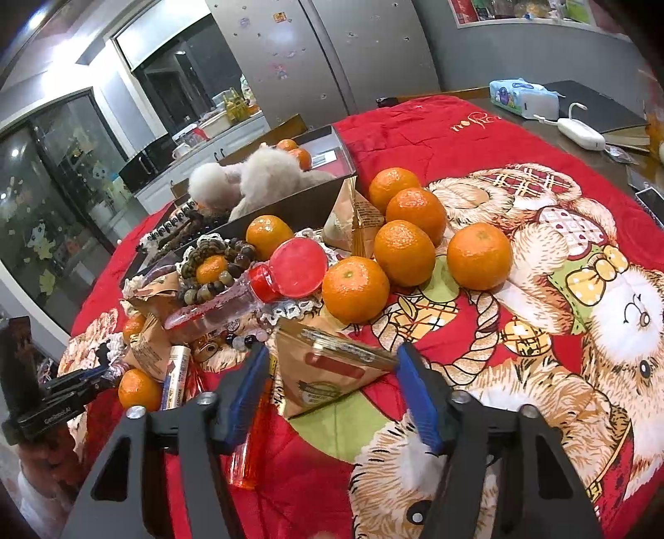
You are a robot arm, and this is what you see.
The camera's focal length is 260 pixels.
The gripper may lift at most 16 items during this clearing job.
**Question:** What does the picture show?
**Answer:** It shows a gripper in front of a table with a red teddy bear cloth, scattered with oranges, brown packets and other items.

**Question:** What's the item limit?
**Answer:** The limit is 16 items.

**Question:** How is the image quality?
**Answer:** The picture is bright and mostly sharp, with wide-angle distortion and dark corners.

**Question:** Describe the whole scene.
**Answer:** A table covered with a red cloth printed with teddy bears holds several oranges, brown packets, a clear bottle with a red cap and a dark open box with fluffy items on it. Black gripper jaws with blue tips reach in from the bottom edge. Behind the table are a grey fridge, a kitchen counter and dark glass doors.

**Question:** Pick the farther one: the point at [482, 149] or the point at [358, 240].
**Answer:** The point at [482, 149]

